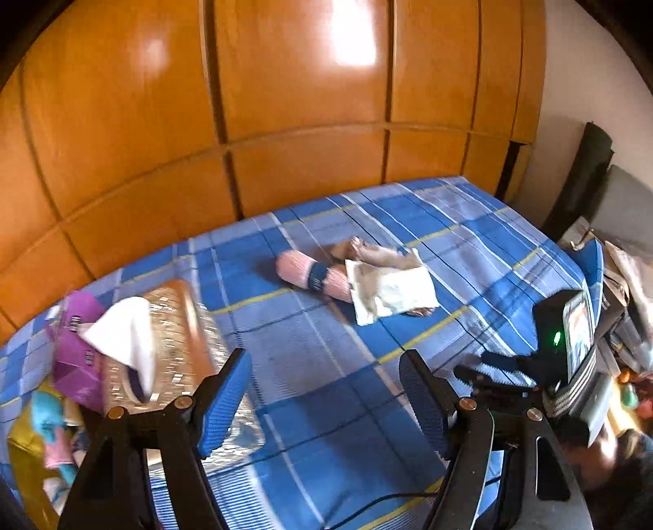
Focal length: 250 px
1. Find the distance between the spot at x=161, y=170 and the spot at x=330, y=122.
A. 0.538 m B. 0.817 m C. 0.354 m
C
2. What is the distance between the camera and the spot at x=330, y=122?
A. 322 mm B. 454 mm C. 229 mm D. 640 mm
B
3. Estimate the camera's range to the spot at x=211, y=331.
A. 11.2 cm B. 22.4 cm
B
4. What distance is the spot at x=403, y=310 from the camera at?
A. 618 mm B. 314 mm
B
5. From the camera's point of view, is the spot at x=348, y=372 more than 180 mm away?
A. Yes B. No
A
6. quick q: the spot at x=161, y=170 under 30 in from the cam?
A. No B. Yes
B
